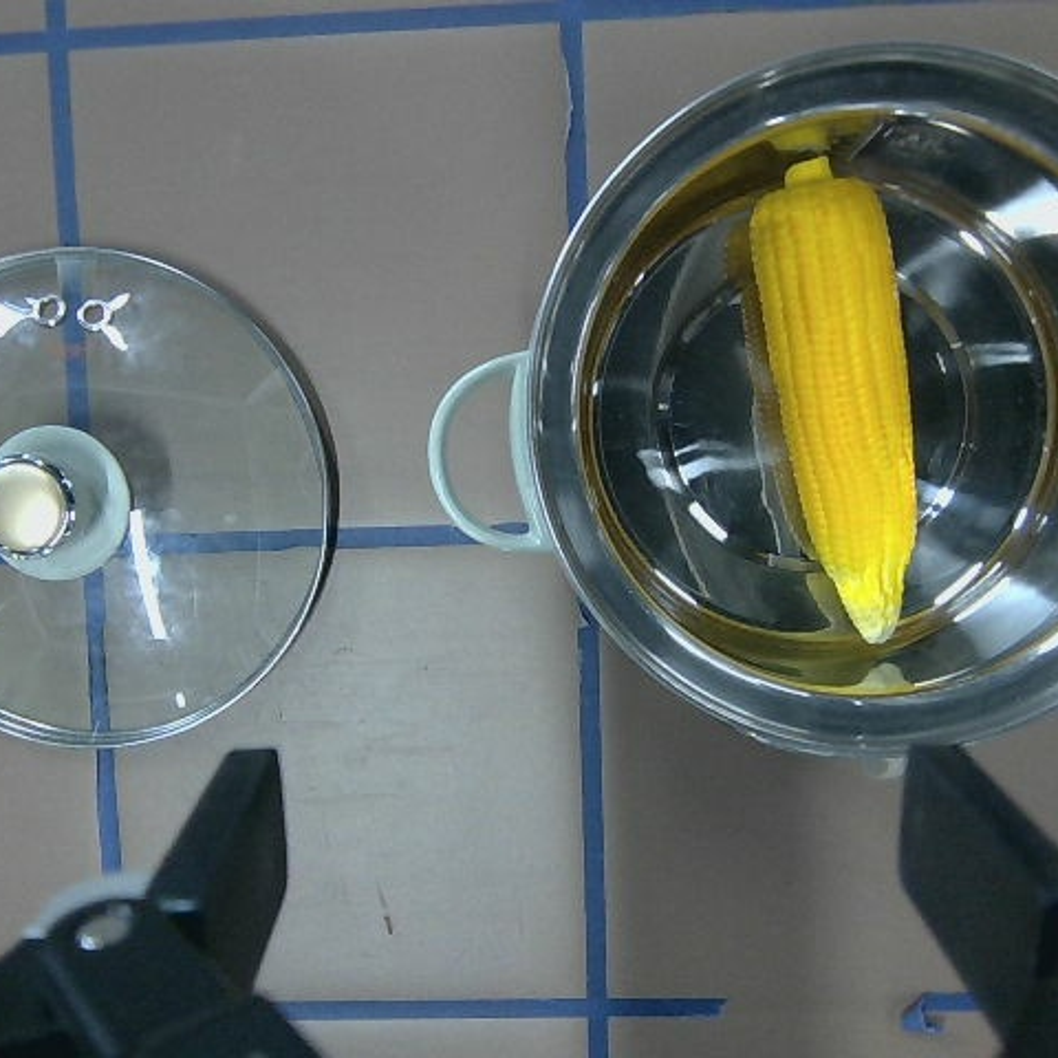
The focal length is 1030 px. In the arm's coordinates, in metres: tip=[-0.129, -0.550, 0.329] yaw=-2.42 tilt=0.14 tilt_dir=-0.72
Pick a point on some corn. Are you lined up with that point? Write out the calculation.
Corn: pixel (823, 265)
Where the gripper would land: (574, 599)
Offset right in the picture ≈ 0.093 m
Offset up in the picture ≈ 0.118 m
Picture right, in the arm's axes = (cos(yaw), sin(yaw)) = (cos(-2.42), sin(-2.42)) = (-0.751, -0.661)
Picture up, in the arm's axes = (-sin(yaw), cos(yaw)) = (0.661, -0.751)
Move = offset right · picture right + offset up · picture up = 0.093 · (-0.751, -0.661) + 0.118 · (0.661, -0.751) = (0.008, -0.150) m
Goal = tip + move = (-0.129, -0.550) + (0.008, -0.150) = (-0.121, -0.700) m
Length of the move = √(0.008² + (-0.150)²) = 0.150 m
Lined up (within 0.02 m)? 0.150 ≥ 0.02, so no
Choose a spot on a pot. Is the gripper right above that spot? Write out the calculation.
Pot: pixel (1043, 232)
Where the gripper would land: (574, 599)
Offset right in the picture ≈ 0.173 m
Offset up in the picture ≈ 0.128 m
Picture right, in the arm's axes = (cos(yaw), sin(yaw)) = (cos(-2.42), sin(-2.42)) = (-0.751, -0.661)
Picture up, in the arm's axes = (-sin(yaw), cos(yaw)) = (0.661, -0.751)
Move = offset right · picture right + offset up · picture up = 0.173 · (-0.751, -0.661) + 0.128 · (0.661, -0.751) = (-0.045, -0.210) m
Goal = tip + move = (-0.129, -0.550) + (-0.045, -0.210) = (-0.174, -0.760) m
Length of the move = √((-0.045)² + (-0.210)²) = 0.215 m
Lined up (within 0.02 m)? 0.215 ≥ 0.02, so no
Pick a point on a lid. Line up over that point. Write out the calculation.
Lid: pixel (89, 472)
Where the gripper would land: (574, 599)
Offset right in the picture ≈ -0.209 m
Offset up in the picture ≈ 0.045 m
Picture right, in the arm's axes = (cos(yaw), sin(yaw)) = (cos(-2.42), sin(-2.42)) = (-0.751, -0.661)
Picture up, in the arm's axes = (-sin(yaw), cos(yaw)) = (0.661, -0.751)
Move = offset right · picture right + offset up · picture up = -0.209 · (-0.751, -0.661) + 0.045 · (0.661, -0.751) = (0.187, 0.104) m
Goal = tip + move = (-0.129, -0.550) + (0.187, 0.104) = (0.058, -0.446) m
Length of the move = √(0.187² + 0.104²) = 0.214 m
Lined up already (within 0.02 m)? 0.214 ≥ 0.02, so no
